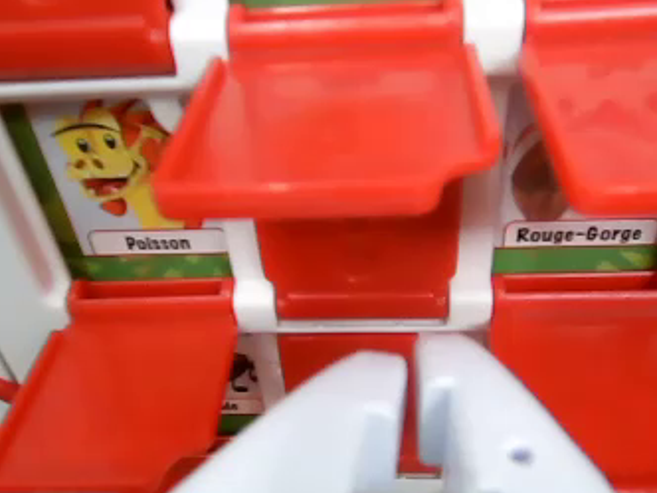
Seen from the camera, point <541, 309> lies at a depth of 0.097 meters.
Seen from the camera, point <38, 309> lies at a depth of 0.104 meters.
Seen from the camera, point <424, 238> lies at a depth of 0.093 meters.
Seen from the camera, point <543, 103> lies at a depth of 0.063 meters.
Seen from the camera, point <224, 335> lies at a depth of 0.099 meters.
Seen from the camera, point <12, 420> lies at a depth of 0.087 meters.
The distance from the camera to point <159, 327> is 0.101 meters.
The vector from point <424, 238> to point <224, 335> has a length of 0.032 meters.
